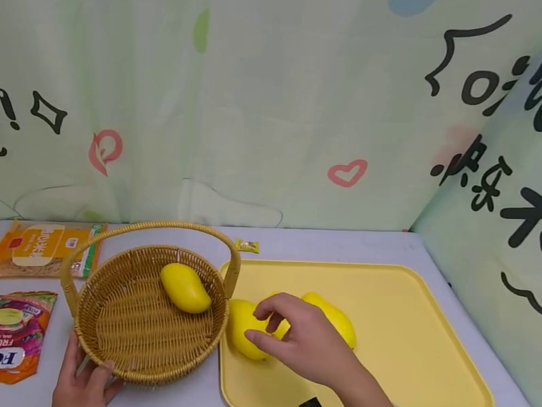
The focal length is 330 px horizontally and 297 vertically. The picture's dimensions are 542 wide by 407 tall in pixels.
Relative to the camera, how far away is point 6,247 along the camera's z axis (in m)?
0.594

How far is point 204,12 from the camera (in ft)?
1.537

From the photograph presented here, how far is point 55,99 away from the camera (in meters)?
0.461

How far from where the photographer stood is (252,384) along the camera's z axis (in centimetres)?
53.1

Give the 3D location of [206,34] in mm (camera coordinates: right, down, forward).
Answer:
(-99, -291, 496)

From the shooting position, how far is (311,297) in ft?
2.149

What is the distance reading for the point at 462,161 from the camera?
0.779 meters

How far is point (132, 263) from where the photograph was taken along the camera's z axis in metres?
0.616

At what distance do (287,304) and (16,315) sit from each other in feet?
1.513

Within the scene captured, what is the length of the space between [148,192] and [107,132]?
0.167 metres

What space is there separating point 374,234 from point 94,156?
2.222 feet

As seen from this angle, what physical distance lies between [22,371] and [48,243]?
0.831 ft

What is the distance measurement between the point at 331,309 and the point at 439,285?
0.300 metres

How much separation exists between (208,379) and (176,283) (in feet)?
0.578

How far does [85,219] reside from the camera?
707mm

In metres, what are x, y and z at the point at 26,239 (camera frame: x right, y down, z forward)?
(-0.504, 0.086, 0.613)

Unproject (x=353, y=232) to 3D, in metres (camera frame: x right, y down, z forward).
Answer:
(0.198, 0.080, 0.885)

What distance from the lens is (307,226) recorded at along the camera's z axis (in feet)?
2.772
